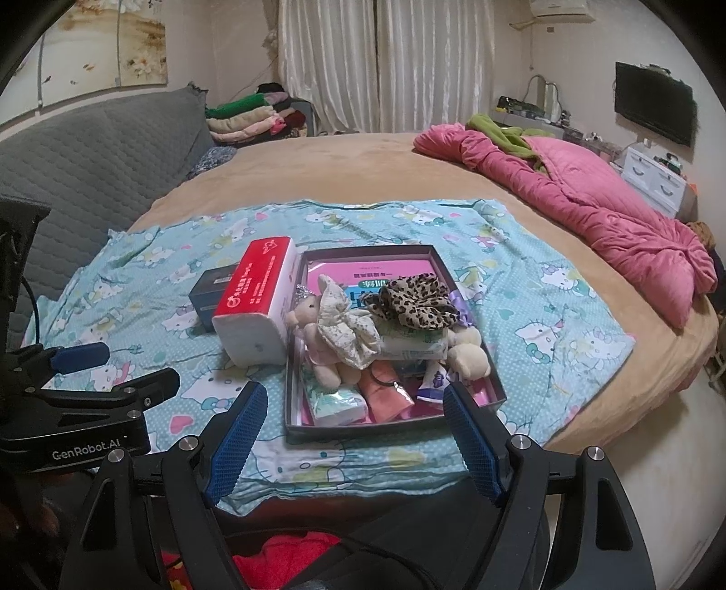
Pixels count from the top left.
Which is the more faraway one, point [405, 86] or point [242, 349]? point [405, 86]
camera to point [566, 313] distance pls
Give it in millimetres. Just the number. 364
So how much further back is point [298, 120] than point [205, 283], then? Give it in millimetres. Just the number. 1650
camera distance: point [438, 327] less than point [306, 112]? yep
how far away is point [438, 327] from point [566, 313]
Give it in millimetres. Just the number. 292
